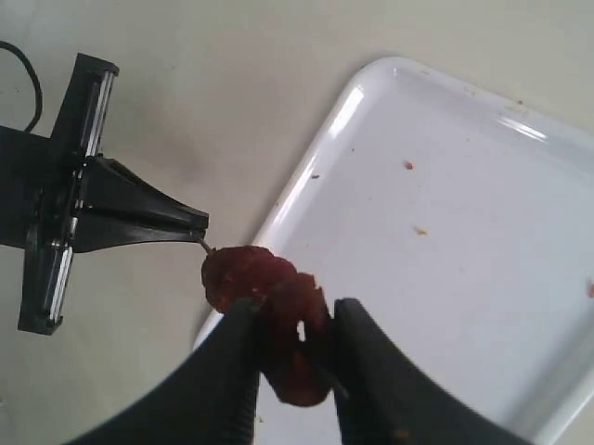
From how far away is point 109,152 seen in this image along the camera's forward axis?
0.478 m

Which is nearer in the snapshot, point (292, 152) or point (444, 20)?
point (444, 20)

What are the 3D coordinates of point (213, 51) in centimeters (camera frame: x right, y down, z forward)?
(-7.1, -13.2, 39.8)

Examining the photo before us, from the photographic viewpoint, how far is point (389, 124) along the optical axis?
26.8 centimetres

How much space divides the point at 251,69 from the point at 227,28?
0.190ft

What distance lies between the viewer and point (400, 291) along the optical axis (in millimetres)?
244

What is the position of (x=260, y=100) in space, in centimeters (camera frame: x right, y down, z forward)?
(-2.7, -7.9, 34.7)

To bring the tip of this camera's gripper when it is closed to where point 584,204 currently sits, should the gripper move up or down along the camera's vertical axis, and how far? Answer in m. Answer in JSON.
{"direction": "up", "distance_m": 0.032}

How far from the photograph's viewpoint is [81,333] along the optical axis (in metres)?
0.445

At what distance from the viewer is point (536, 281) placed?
206 millimetres

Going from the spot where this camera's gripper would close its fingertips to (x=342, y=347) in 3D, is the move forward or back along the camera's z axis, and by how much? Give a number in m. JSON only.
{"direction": "back", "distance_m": 0.019}

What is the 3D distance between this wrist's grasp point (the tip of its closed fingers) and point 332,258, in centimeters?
15.6

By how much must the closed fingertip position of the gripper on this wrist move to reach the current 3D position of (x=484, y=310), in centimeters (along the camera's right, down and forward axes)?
(8.9, 1.8, 9.7)

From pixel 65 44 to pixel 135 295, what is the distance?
39.2 centimetres

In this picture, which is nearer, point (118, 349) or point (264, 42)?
point (264, 42)

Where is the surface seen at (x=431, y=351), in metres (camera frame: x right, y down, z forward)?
(0.067, 0.074, 0.229)

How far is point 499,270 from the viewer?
0.216 metres

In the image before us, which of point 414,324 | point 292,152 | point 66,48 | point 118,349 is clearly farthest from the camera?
point 66,48

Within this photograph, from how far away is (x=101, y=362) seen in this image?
0.415 meters

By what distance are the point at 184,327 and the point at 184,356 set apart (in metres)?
0.021

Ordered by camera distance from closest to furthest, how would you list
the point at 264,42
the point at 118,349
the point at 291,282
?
the point at 291,282 < the point at 264,42 < the point at 118,349

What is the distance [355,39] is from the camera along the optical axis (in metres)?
0.300

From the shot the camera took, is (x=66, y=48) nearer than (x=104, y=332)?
No

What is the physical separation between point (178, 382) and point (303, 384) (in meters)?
0.033

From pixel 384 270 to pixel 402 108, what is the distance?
94 millimetres

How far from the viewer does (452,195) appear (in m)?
0.236

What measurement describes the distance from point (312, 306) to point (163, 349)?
0.972 feet
